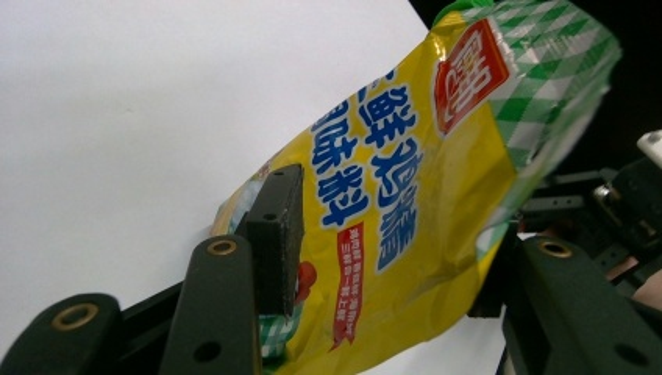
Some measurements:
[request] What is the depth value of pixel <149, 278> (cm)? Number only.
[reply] 18.3
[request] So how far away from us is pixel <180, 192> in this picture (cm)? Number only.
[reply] 21.2
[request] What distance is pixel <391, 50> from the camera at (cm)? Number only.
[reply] 46.1
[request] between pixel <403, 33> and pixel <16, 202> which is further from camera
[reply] pixel <403, 33>
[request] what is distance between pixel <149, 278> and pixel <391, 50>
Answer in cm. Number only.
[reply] 40.7
